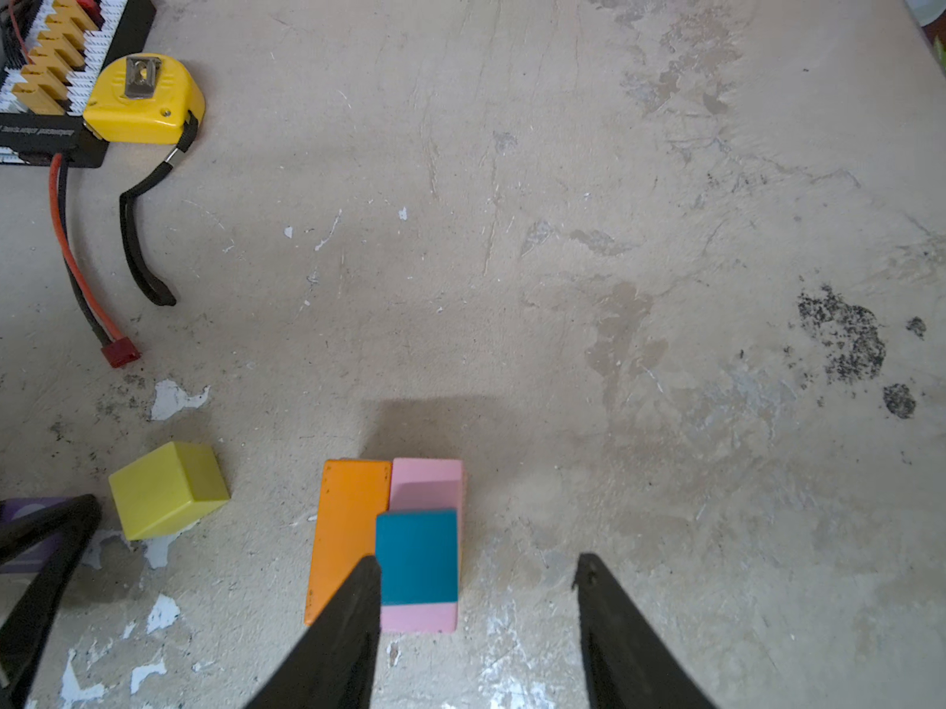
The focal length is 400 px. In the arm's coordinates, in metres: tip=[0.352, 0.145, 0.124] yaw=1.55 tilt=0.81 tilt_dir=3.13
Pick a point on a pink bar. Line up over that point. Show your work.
Pink bar: pixel (421, 616)
Where the gripper would land: (474, 539)
Error right in the picture ≈ -0.020 m
Error up in the picture ≈ -0.021 m
Picture right, in the arm's axes = (cos(yaw), sin(yaw)) = (cos(1.55), sin(1.55)) = (0.021, 1.000)
Picture up, in the arm's axes = (-sin(yaw), cos(yaw)) = (-1.000, 0.021)
Move = error right × picture right + error up × picture up = -0.020 × (0.021, 1.000) + (-0.021) × (-1.000, 0.021) = (0.021, -0.020) m
Goal = tip + move = (0.352, 0.145) + (0.021, -0.020) = (0.373, 0.125) m
Distance to move = √(0.021² + (-0.020)²) = 0.029 m
Lined up before the move (within 0.02 m)? 0.029 ≥ 0.02, so no
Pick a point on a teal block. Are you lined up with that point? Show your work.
Teal block: pixel (417, 537)
Where the gripper would land: (474, 539)
Error right in the picture ≈ -0.020 m
Error up in the picture ≈ 0.006 m
Picture right, in the arm's axes = (cos(yaw), sin(yaw)) = (cos(1.55), sin(1.55)) = (0.021, 1.000)
Picture up, in the arm's axes = (-sin(yaw), cos(yaw)) = (-1.000, 0.021)
Move = error right × picture right + error up × picture up = -0.020 × (0.021, 1.000) + 0.006 × (-1.000, 0.021) = (-0.006, -0.020) m
Goal = tip + move = (0.352, 0.145) + (-0.006, -0.020) = (0.346, 0.125) m
Distance to move = √((-0.006)² + (-0.020)²) = 0.021 m
Lined up (within 0.02 m)? 0.021 ≥ 0.02, so no
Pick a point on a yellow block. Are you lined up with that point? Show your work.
Yellow block: pixel (169, 488)
Where the gripper would land: (474, 539)
Error right in the picture ≈ -0.135 m
Error up in the picture ≈ 0.022 m
Picture right, in the arm's axes = (cos(yaw), sin(yaw)) = (cos(1.55), sin(1.55)) = (0.021, 1.000)
Picture up, in the arm's axes = (-sin(yaw), cos(yaw)) = (-1.000, 0.021)
Move = error right × picture right + error up × picture up = -0.135 × (0.021, 1.000) + 0.022 × (-1.000, 0.021) = (-0.025, -0.135) m
Goal = tip + move = (0.352, 0.145) + (-0.025, -0.135) = (0.327, 0.010) m
Distance to move = √((-0.025)² + (-0.135)²) = 0.137 m
Lined up (within 0.02 m)? 0.137 ≥ 0.02, so no
